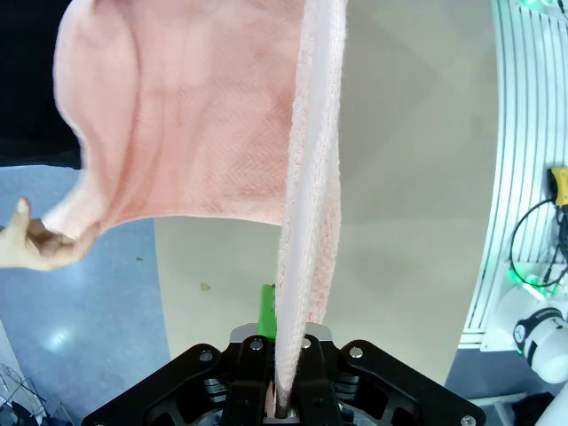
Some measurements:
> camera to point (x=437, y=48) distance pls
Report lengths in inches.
Roughly 16.6 in.
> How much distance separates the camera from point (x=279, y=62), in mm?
Roughly 470 mm.
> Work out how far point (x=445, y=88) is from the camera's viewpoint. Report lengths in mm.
Roughly 435 mm.
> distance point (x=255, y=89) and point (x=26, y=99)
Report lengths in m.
Roughly 0.344 m.
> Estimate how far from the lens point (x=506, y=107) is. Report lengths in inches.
Roughly 21.0 in.
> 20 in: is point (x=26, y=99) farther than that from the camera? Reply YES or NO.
NO.
